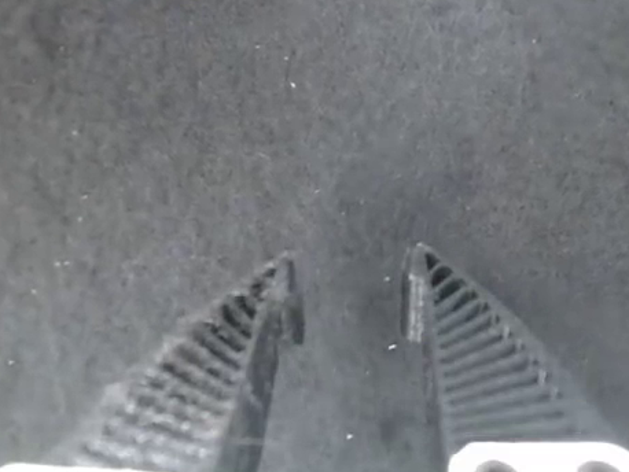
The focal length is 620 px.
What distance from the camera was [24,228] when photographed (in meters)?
0.15

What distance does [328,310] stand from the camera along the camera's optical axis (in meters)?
0.14

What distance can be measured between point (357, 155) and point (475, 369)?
0.06m

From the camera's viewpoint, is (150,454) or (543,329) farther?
(543,329)

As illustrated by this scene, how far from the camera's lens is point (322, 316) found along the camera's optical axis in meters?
0.14

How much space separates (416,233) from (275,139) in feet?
0.12

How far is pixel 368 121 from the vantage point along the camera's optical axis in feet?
0.45

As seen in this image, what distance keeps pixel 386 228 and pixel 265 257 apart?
0.03 meters

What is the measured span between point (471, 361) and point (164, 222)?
7.8 cm

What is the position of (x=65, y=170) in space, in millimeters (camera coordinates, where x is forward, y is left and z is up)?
(144, 56, 15)

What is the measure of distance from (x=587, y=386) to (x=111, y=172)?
0.12 metres

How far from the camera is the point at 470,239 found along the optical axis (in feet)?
0.45

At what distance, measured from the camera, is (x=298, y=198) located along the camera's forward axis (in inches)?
5.50

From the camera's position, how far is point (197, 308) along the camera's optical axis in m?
0.14

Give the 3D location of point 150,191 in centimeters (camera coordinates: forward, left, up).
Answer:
(14.3, 3.7, 1.0)

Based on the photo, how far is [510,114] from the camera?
0.13 m

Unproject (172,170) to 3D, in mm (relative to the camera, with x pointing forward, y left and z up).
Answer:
(142, 32, 15)

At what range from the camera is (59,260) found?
0.15 meters

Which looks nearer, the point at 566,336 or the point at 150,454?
the point at 150,454

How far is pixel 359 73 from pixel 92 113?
0.06m
